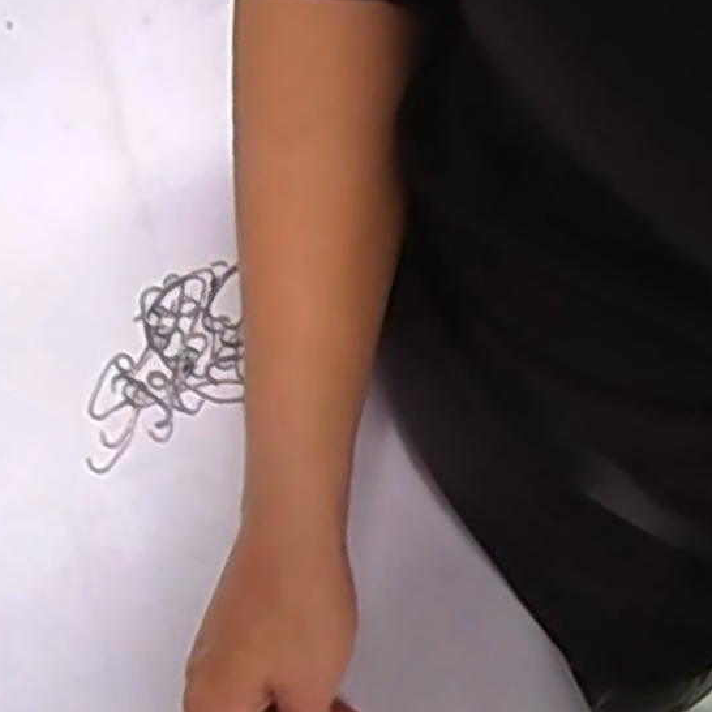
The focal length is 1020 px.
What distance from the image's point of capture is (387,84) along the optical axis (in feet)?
1.149

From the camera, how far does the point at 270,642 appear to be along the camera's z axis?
0.349 meters

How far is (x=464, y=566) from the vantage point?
421mm

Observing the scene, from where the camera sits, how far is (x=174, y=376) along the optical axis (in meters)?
0.483

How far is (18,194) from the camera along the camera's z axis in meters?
0.538

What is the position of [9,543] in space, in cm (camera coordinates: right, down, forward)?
(-15.0, 8.3, 45.4)

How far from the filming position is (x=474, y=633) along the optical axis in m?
0.416

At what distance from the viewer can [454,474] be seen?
408 millimetres

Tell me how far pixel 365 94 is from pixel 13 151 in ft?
0.876

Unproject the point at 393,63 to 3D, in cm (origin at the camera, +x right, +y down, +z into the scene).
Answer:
(1.3, -9.6, 34.8)

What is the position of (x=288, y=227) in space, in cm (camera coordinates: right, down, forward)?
(-2.2, -4.3, 35.5)

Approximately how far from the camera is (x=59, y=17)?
585 millimetres

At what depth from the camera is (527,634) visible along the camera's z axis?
1.364 feet

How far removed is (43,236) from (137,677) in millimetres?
225
